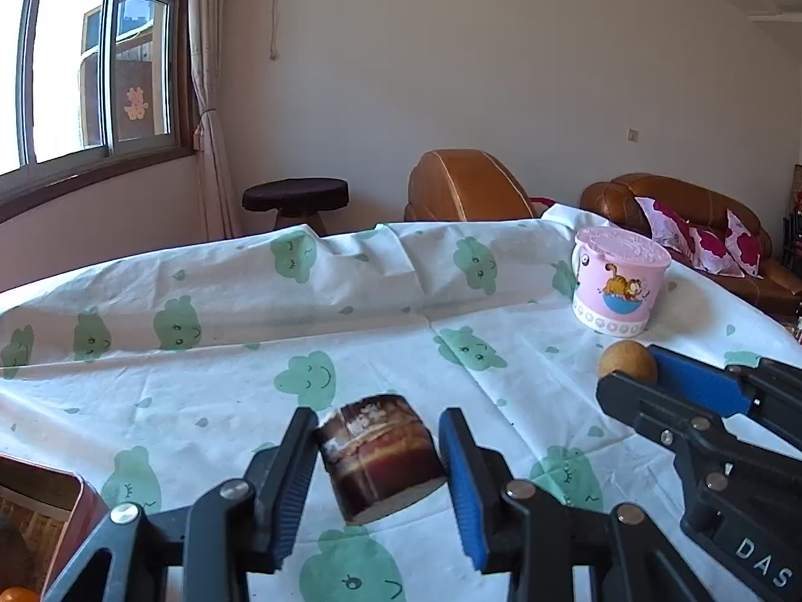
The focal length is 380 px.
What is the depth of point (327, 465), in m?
0.102
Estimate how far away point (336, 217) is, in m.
2.407
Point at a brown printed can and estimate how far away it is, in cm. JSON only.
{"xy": [383, 456], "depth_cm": 9.5}
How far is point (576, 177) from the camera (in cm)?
221.1
